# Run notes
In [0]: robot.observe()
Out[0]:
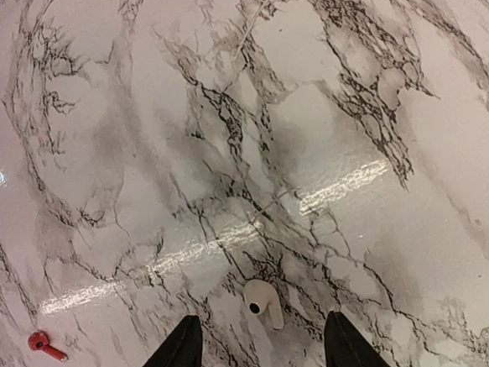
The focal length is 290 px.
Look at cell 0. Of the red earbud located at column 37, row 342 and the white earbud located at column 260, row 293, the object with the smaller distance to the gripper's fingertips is the white earbud.
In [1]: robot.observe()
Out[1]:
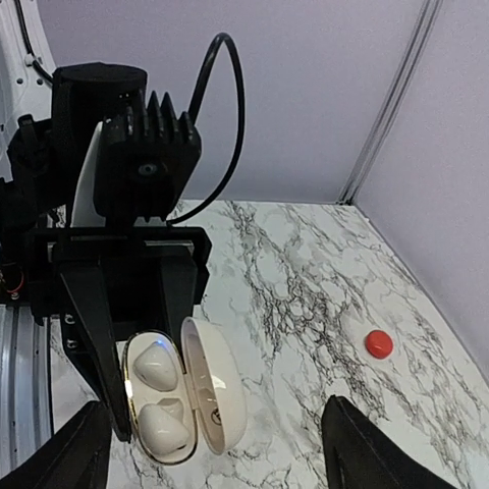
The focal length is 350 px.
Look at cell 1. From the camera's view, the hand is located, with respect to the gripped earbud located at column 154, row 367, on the right.
